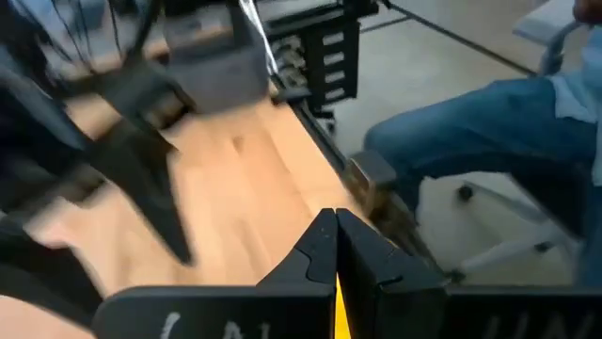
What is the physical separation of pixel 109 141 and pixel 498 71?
7.030 ft

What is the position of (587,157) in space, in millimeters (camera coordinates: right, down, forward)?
(486, -25, 516)

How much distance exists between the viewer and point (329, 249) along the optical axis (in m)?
0.07

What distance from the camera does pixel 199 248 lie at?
292mm

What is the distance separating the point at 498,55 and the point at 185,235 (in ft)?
7.54

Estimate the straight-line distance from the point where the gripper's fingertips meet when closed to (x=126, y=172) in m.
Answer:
0.12

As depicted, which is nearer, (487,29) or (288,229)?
(288,229)

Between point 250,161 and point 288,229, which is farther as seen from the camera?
point 250,161

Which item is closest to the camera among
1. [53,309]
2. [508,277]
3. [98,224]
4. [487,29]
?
[53,309]

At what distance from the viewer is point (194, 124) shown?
434 mm

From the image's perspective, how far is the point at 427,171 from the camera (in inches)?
23.02

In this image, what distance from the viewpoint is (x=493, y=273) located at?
95.8 cm

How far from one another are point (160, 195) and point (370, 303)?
153 millimetres

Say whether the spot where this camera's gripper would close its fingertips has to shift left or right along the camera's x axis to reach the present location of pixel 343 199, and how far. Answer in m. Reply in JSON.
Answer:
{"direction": "right", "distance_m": 0.031}

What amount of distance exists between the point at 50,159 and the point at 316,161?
0.806ft

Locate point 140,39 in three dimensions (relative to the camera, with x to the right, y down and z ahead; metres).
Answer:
(-0.274, -0.224, 0.508)

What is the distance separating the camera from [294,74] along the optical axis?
0.66 metres

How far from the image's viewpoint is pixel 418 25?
2.34 metres

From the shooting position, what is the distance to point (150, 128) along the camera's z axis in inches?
7.06

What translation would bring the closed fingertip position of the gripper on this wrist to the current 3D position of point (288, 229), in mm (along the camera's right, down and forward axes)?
(-25, 36, 187)

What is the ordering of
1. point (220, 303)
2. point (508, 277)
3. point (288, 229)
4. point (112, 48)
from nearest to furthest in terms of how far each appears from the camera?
point (220, 303) → point (288, 229) → point (112, 48) → point (508, 277)

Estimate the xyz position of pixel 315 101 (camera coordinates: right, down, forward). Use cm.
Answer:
(2.8, -16.5, 70.8)

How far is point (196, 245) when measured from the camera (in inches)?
11.63

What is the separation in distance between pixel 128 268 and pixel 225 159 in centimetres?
15.6

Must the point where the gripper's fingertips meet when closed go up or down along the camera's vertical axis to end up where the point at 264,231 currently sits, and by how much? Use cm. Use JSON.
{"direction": "down", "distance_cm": 3.8}

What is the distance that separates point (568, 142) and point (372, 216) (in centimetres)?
46.7

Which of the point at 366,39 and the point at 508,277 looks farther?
the point at 366,39
